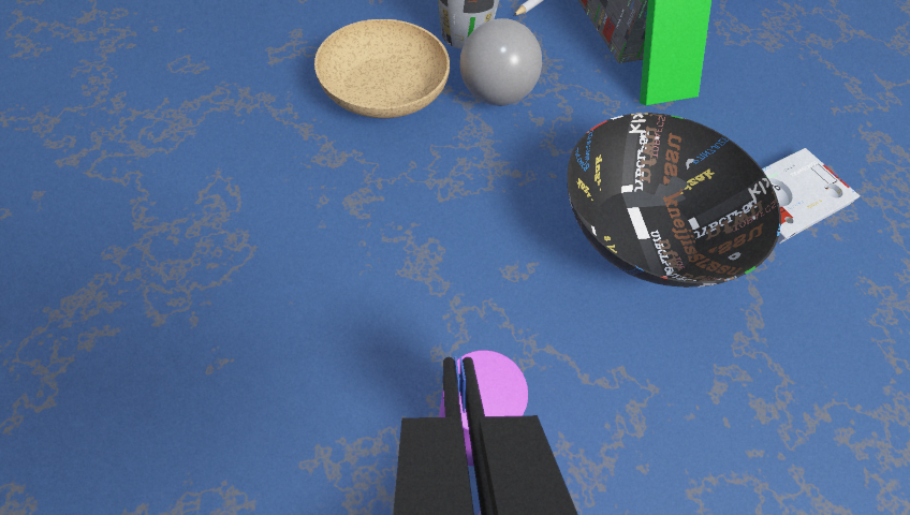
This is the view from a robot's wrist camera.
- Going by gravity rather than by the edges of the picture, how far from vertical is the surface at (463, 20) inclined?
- ~7°
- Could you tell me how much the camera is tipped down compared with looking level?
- ~59°
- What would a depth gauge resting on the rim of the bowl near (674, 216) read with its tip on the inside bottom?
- ~5 centimeters
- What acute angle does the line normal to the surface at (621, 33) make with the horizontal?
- ~0°
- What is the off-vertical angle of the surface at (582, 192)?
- ~36°
